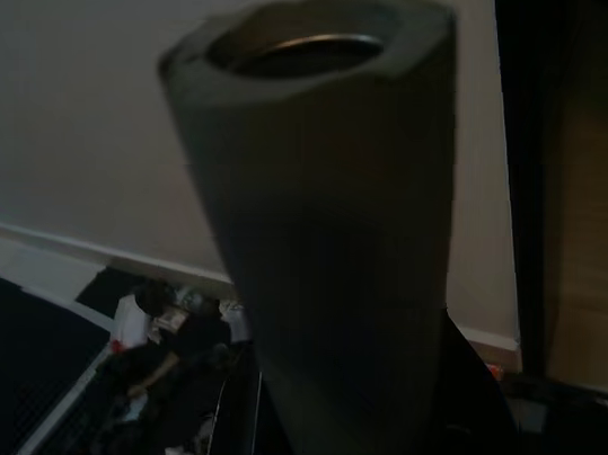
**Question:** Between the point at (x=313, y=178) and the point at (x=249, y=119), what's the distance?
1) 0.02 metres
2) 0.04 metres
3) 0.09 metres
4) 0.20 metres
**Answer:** 1)

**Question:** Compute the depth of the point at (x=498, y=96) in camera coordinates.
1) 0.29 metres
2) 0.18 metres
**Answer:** 1)

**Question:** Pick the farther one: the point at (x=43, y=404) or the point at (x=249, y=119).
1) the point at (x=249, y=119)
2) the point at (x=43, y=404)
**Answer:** 2)

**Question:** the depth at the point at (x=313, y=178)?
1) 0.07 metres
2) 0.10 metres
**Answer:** 1)

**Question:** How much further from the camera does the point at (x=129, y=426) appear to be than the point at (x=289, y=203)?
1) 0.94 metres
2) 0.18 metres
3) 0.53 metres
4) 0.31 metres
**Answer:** 3)

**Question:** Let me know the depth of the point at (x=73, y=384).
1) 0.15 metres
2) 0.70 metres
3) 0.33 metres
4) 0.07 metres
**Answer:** 2)

